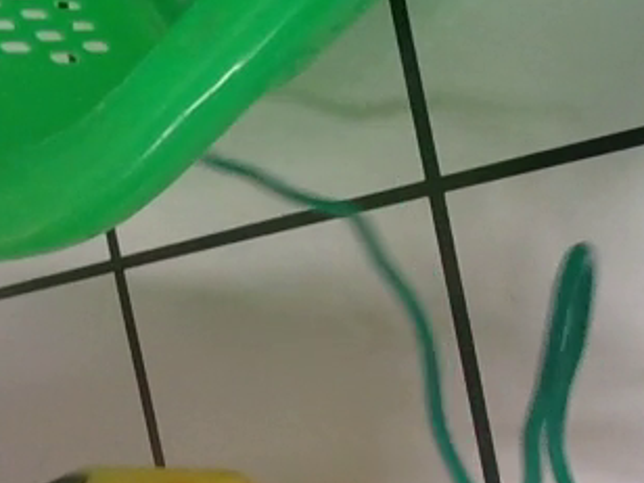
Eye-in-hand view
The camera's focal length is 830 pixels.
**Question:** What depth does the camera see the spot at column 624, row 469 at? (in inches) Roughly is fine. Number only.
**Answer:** 7

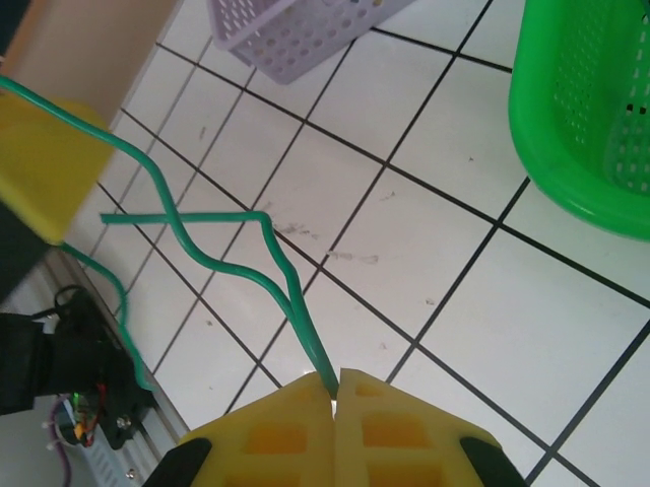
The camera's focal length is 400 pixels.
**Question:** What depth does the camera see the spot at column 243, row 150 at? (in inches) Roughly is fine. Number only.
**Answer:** 16

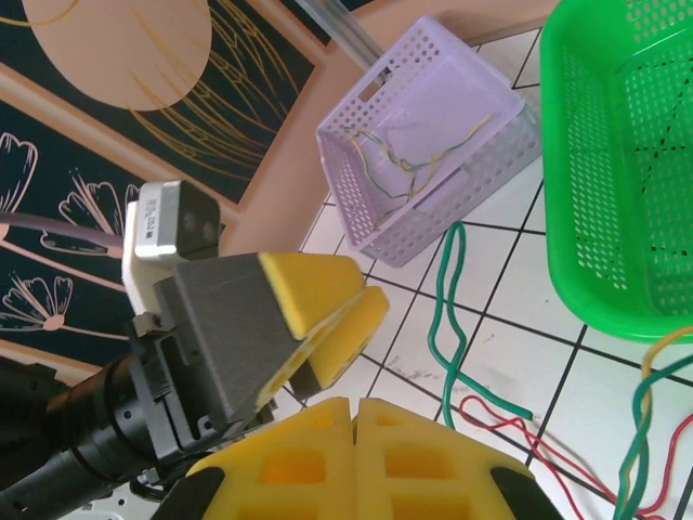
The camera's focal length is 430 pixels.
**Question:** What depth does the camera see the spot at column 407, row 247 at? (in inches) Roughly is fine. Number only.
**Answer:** 21

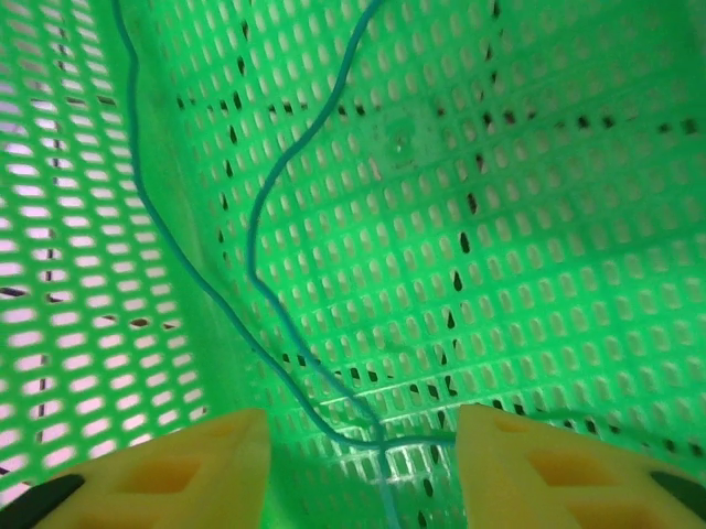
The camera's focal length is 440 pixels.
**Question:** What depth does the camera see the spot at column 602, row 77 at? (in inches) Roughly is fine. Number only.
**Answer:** 5

